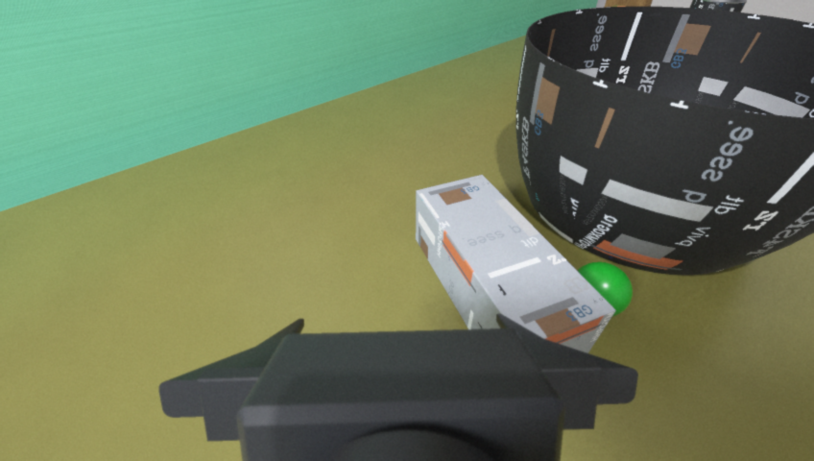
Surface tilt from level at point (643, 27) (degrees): 89 degrees
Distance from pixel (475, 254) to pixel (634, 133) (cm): 11.4 centimeters
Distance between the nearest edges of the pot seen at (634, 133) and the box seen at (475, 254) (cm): 3.9 centimeters
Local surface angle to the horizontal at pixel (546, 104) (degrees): 87 degrees
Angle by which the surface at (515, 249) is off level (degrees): 0 degrees
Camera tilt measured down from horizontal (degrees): 42 degrees
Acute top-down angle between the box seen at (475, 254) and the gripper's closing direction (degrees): 71 degrees
